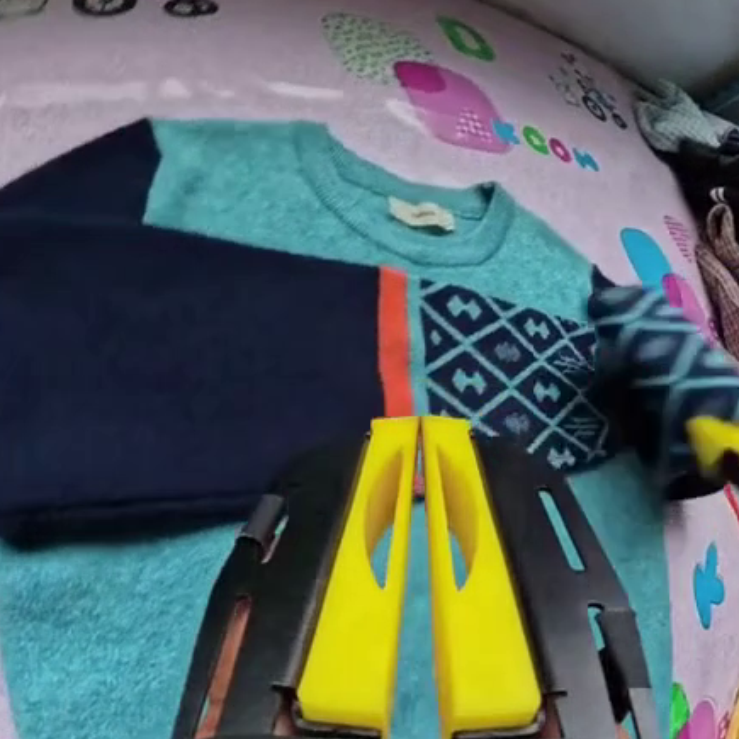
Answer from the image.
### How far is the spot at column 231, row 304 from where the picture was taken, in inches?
11 in.

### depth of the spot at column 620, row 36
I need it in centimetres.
80 cm.

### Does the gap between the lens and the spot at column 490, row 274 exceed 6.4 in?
Yep.

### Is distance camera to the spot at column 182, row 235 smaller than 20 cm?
Nope.

